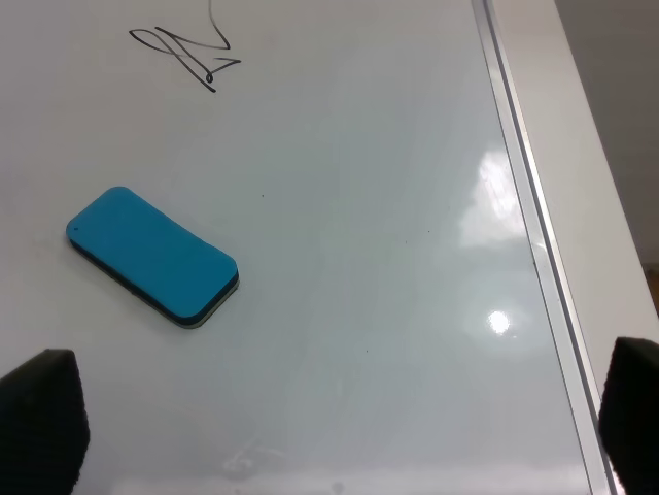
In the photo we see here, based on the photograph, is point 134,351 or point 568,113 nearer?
point 134,351

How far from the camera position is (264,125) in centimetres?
49.0

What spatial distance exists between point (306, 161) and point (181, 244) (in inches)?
4.93

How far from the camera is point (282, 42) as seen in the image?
547 mm

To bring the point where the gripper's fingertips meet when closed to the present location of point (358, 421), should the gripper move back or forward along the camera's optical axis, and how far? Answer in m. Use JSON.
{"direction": "forward", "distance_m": 0.246}

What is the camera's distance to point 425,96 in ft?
1.708

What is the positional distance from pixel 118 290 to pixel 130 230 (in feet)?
0.128

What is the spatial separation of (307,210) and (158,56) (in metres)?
0.202

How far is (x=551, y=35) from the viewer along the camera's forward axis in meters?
0.601

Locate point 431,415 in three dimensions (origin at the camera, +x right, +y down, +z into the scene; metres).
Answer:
(0.062, 0.097, 0.371)

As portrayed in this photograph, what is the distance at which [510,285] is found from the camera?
42.6cm

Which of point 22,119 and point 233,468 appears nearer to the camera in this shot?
point 233,468

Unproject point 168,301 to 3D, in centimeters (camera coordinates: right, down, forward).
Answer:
(-9.6, 3.0, 37.5)

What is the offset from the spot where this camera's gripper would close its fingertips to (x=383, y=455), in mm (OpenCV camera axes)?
(27, 85, 236)

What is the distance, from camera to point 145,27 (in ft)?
1.790

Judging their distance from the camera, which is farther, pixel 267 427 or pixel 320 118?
pixel 320 118

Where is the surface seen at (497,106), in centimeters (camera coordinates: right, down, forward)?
(14.3, -12.1, 52.2)

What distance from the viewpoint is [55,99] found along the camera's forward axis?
1.605ft

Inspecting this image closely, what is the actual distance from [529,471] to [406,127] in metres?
0.272

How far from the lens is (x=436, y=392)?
14.94 inches

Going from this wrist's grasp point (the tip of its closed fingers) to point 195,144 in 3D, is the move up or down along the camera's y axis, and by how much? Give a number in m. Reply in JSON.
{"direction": "up", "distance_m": 0.112}

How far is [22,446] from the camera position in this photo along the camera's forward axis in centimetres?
8.8

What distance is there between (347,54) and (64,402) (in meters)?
0.489

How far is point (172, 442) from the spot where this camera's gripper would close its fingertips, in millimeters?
259

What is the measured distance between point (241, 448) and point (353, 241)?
159mm
